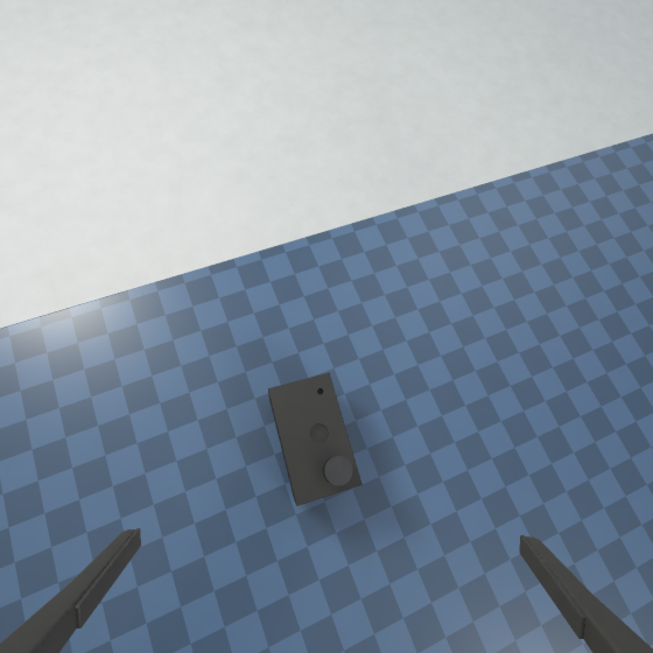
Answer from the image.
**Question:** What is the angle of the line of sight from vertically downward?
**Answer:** 20 degrees

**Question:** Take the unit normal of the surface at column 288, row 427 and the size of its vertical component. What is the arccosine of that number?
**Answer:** 0 degrees

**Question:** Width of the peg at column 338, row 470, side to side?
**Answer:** 24 millimeters

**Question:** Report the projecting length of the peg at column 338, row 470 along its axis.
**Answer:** 17 millimeters

